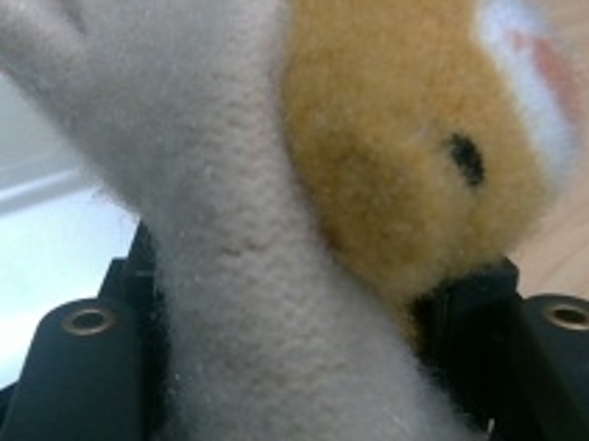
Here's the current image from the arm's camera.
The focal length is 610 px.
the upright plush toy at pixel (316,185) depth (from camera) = 73 millimeters
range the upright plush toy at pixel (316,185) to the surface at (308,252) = 8 millimeters
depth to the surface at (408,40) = 71 millimeters
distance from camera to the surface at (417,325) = 84 millimeters
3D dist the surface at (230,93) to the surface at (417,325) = 40 millimeters
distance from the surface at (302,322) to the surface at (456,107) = 30 millimeters
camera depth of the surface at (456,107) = 70 millimeters
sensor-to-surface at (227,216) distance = 72 millimeters
